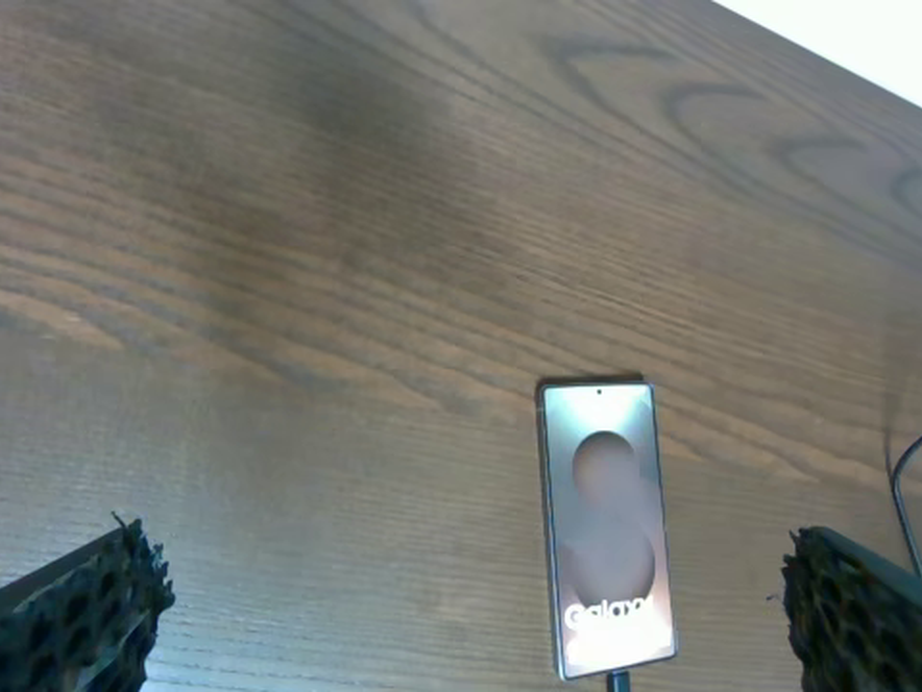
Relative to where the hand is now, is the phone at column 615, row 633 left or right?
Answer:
right
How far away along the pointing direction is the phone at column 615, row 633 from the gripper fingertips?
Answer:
~172 mm
